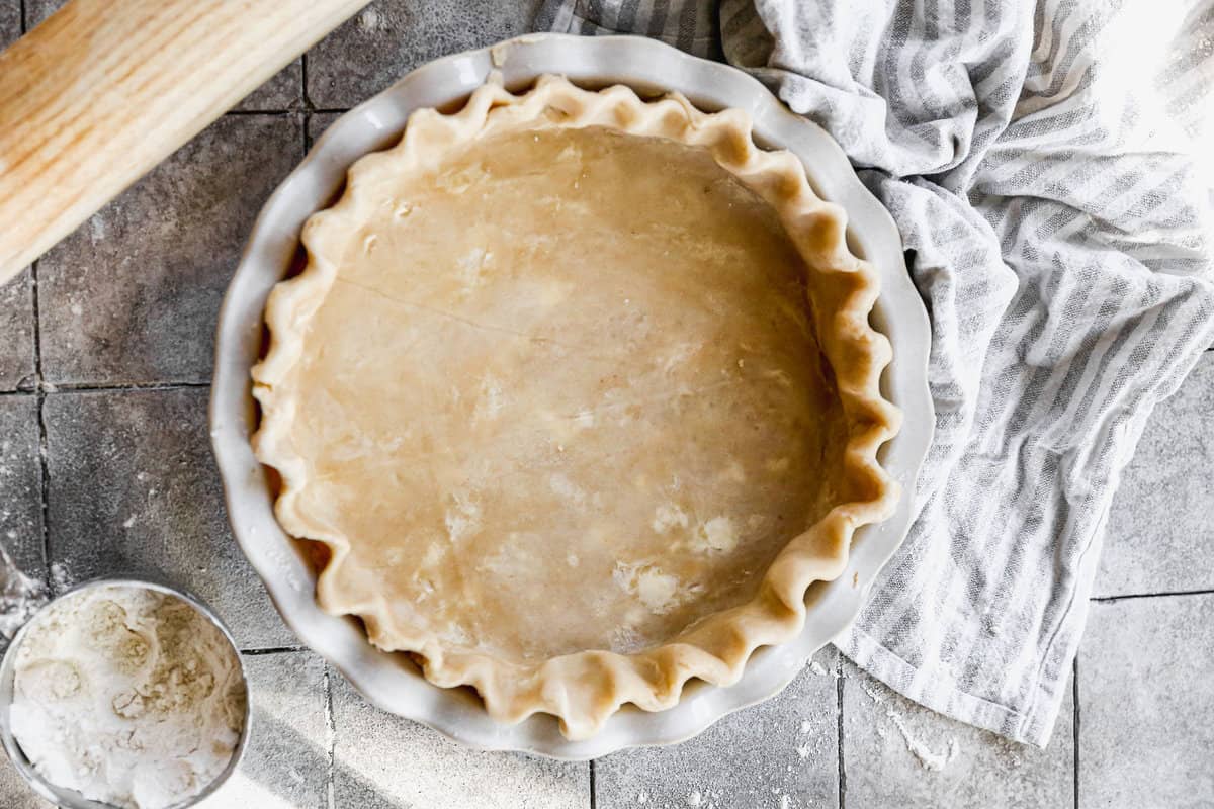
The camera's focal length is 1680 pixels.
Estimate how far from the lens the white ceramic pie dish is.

25.0 inches.

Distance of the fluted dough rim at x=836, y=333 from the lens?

25.5 inches.

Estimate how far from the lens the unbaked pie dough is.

26.7 inches.

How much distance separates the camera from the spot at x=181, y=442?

28.2 inches.

